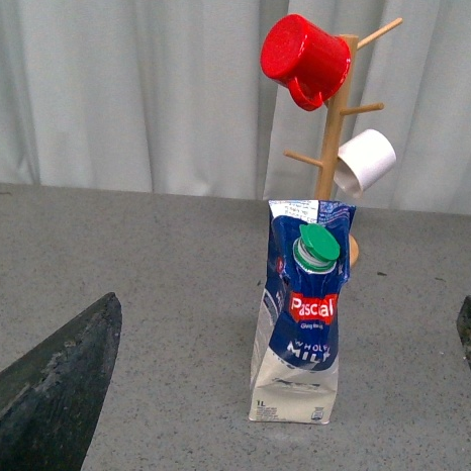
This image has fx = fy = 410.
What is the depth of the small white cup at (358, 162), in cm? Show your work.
Actual size ≈ 9.0 cm
Edges: (337, 183), (385, 138)
Size in pixels = sqrt((385 - 337)^2 + (183 - 138)^2) = 66 px
Depth = focal length * actual size / size in pixels = 410 * 9.0 / 66 = 55.9 cm
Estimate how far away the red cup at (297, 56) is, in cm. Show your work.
Actual size ≈ 9.2 cm
Edges: (267, 36), (340, 85)
Size in pixels = sqrt((340 - 267)^2 + (85 - 36)^2) = 88 px
Depth = focal length * actual size / size in pixels = 410 * 9.2 / 88 = 42.9 cm
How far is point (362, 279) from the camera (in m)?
0.550
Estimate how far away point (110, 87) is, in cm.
62.1
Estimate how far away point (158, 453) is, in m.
0.340
